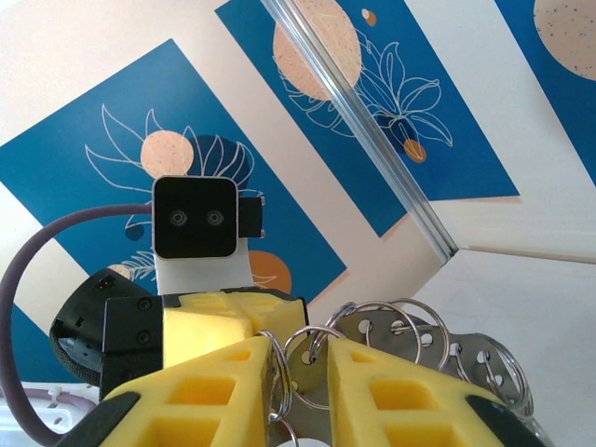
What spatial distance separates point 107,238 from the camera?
2.295 ft

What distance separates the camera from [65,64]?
67.5cm

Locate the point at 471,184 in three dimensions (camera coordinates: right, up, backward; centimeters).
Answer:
(34.3, 7.6, -71.2)

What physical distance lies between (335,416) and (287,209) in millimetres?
729

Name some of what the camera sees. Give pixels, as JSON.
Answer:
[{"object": "keyring", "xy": [466, 349]}]

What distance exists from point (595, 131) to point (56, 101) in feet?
2.821

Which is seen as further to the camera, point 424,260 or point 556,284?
point 424,260

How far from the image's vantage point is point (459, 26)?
514mm

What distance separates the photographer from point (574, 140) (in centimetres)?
49.0

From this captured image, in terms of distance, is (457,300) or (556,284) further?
(457,300)

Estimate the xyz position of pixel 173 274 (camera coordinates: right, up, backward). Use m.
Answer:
(-0.062, -0.026, -0.186)

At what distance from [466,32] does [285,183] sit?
1.419 feet

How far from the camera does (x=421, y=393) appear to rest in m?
0.068

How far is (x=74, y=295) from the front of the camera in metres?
0.227

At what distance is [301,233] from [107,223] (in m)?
0.391

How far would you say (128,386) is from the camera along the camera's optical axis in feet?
0.219

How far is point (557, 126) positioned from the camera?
49.6cm

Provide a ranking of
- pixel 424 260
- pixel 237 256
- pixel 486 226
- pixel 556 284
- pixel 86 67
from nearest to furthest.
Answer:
pixel 237 256
pixel 556 284
pixel 86 67
pixel 486 226
pixel 424 260
